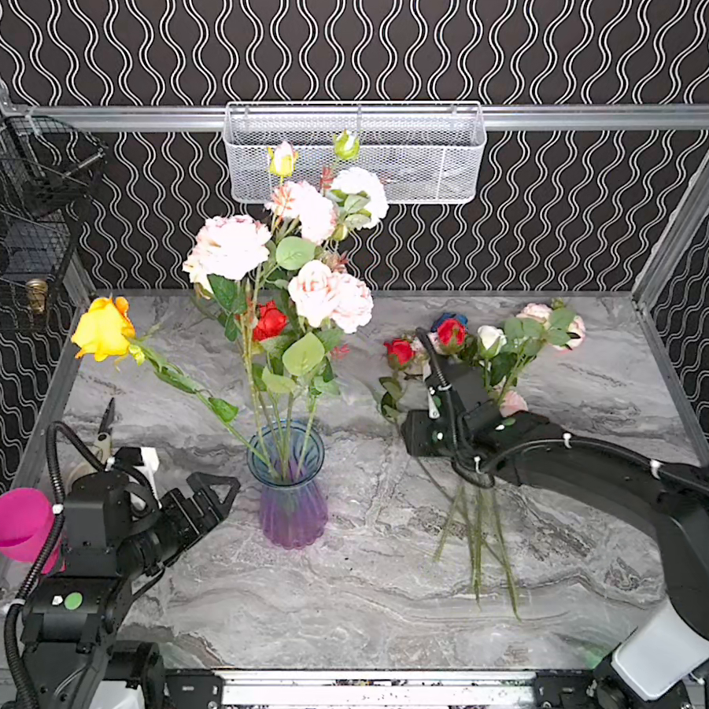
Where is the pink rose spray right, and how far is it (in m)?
(555, 323), 1.066 m
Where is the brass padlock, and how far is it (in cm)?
(38, 286), 83.4 cm
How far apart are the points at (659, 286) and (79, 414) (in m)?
1.163
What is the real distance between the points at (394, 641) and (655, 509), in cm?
45.4
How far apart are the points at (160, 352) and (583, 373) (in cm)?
80.7
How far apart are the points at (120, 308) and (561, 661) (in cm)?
73.6
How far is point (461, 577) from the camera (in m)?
0.868
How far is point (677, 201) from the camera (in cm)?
108.3
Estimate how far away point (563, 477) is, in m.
0.591
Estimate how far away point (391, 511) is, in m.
0.930
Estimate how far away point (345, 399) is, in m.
1.062
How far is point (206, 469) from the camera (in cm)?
97.4
